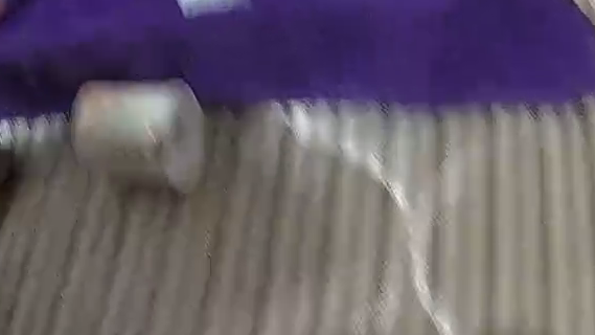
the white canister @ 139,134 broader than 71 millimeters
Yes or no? no
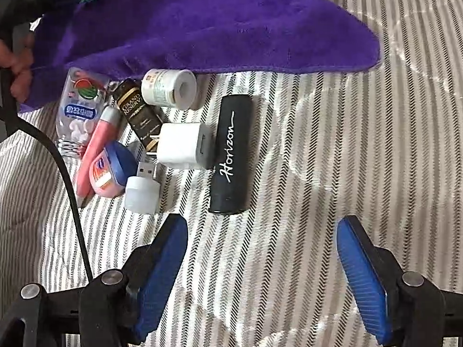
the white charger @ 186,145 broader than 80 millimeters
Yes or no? no
